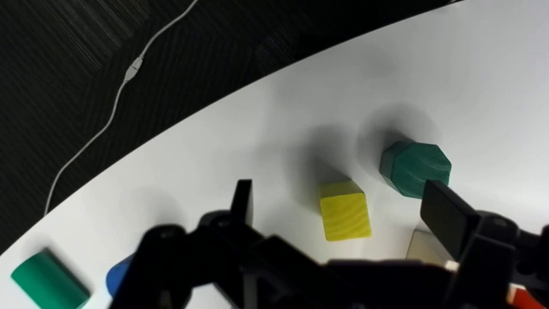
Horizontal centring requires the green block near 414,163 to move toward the left.
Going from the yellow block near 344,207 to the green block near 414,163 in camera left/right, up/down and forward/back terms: 4.7 cm right, 2.9 cm up and 0.1 cm forward.
